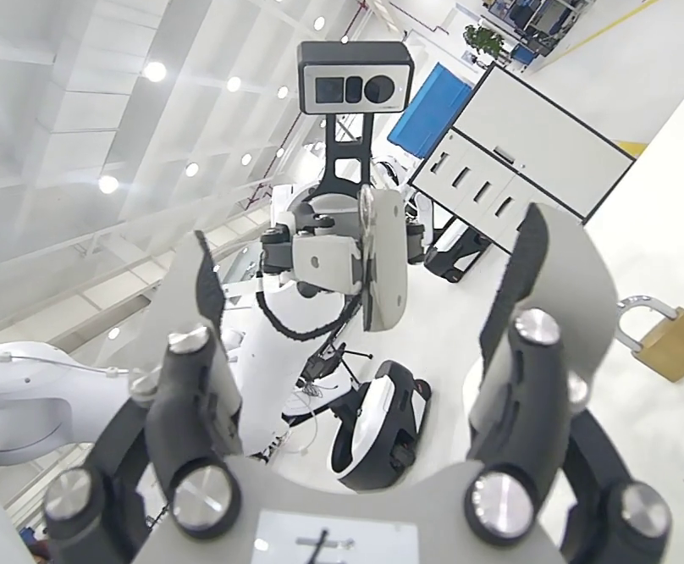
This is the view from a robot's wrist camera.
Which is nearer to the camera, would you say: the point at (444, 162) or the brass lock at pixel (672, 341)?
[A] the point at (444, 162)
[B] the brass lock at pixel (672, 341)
B
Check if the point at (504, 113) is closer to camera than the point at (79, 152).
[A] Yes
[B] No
A
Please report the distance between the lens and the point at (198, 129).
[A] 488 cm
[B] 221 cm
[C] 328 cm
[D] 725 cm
A
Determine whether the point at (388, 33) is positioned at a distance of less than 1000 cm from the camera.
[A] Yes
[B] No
A
